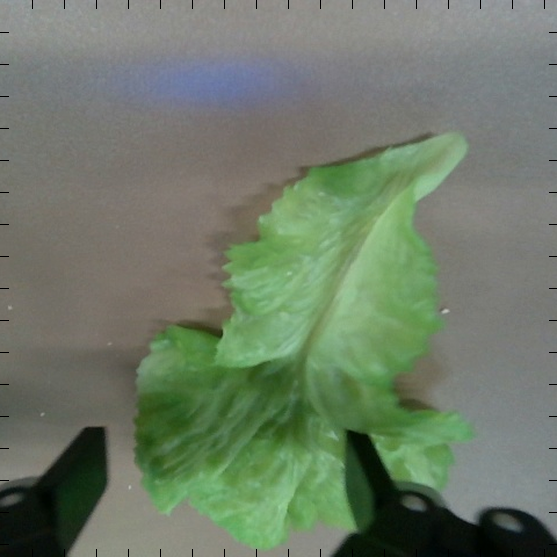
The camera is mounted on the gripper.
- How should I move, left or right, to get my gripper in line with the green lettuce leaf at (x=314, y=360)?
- right
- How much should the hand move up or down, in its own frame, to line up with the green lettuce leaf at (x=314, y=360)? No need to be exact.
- up by 0.04 metres
